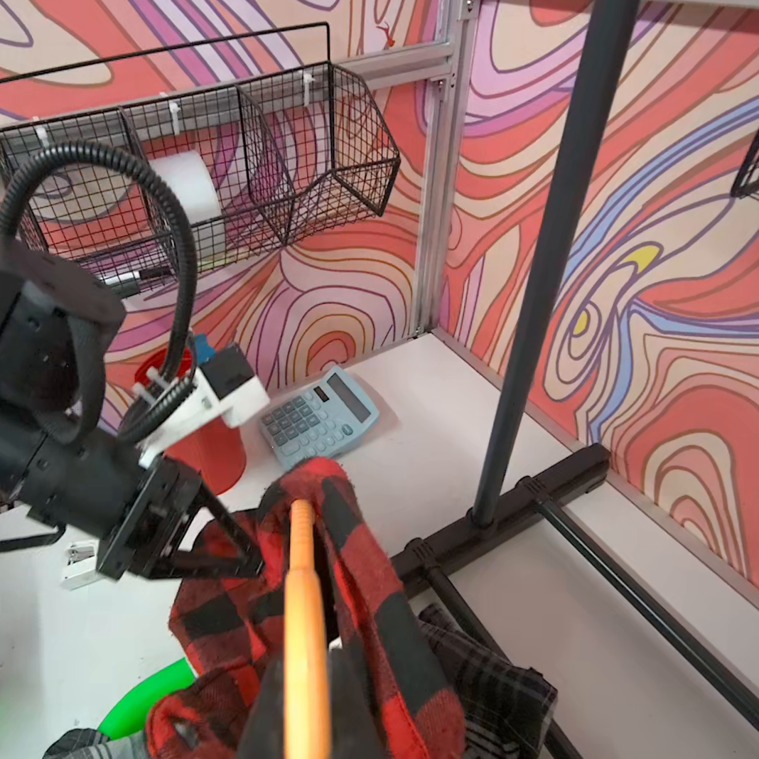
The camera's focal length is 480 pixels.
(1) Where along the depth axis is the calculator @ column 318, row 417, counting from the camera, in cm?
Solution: I'd estimate 66.9 centimetres.
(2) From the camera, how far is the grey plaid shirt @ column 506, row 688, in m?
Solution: Looks like 0.080 metres.
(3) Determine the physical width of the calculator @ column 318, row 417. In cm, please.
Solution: About 15.0 centimetres, judging by the image.
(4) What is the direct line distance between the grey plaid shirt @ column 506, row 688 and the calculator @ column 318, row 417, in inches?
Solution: roughly 23.2 inches
